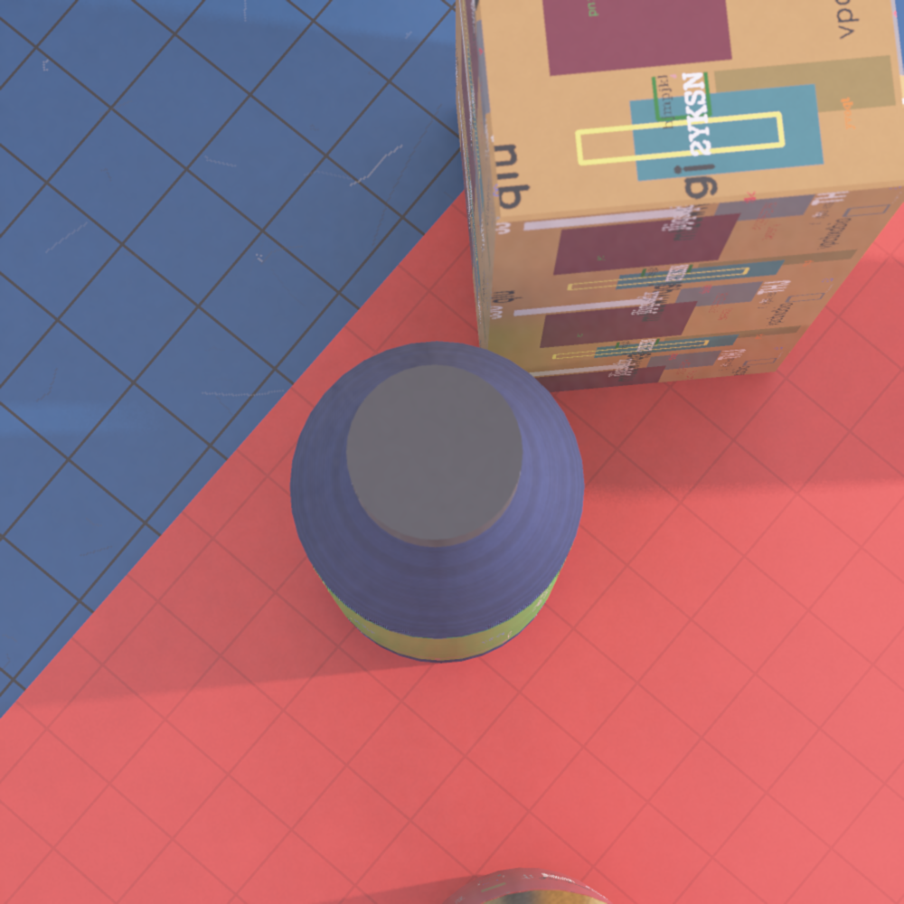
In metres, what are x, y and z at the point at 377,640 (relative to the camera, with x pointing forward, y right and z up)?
(0.549, -0.016, -0.041)

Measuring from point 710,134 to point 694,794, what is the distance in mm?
213

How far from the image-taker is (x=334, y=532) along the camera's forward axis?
0.46 meters

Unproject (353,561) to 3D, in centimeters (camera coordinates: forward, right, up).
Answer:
(45.7, -1.8, -2.0)

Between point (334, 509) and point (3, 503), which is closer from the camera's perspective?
point (334, 509)

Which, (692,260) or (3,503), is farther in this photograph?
(3,503)

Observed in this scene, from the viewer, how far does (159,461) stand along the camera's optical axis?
0.59 metres

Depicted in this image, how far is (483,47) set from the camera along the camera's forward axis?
40.8cm

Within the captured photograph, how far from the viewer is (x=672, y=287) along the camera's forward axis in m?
0.47

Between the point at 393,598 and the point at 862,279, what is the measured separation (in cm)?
18.2

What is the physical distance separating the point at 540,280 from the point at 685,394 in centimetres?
13.9

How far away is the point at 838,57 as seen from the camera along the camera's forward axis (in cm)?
40.7

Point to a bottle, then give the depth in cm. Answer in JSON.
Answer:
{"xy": [437, 498], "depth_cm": 42.3}

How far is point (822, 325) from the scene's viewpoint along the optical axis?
23.18 inches

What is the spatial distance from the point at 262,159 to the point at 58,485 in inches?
3.60

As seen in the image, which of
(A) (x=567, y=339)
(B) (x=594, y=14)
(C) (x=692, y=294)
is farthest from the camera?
(A) (x=567, y=339)

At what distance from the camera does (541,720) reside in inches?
22.70

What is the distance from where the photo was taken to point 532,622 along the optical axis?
58.0cm
